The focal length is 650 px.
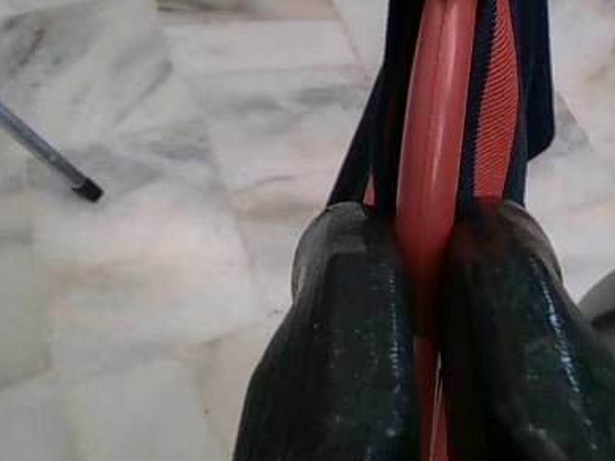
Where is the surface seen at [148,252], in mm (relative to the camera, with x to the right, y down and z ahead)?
(-219, 29, 920)

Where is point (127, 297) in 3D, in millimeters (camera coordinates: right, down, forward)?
(-238, 87, 890)

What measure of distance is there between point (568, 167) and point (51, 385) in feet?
2.67

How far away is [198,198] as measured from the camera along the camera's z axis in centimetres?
96.0

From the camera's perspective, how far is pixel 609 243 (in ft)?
3.08

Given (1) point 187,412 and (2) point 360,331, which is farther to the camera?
(1) point 187,412

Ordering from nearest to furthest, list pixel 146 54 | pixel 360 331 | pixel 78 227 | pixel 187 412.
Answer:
pixel 360 331 < pixel 187 412 < pixel 78 227 < pixel 146 54

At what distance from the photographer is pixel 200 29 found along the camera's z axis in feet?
3.69

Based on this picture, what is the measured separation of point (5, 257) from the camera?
3.009 feet

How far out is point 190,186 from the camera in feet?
3.18

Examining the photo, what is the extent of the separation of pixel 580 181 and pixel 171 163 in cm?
64.4

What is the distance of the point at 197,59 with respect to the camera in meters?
1.09

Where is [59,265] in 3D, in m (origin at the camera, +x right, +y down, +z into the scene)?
(-0.336, 0.046, 0.912)

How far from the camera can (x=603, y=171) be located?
3.278ft

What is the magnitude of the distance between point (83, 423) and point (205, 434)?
147 mm

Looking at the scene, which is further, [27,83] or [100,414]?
[27,83]

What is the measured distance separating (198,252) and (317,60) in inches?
15.94

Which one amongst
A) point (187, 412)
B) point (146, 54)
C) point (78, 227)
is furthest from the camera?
point (146, 54)

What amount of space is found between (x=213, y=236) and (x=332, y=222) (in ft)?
2.82

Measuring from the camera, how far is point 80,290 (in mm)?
895

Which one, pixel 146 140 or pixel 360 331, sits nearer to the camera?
pixel 360 331

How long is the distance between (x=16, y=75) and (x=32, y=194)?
237 millimetres

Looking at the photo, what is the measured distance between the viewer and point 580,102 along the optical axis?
3.504 feet
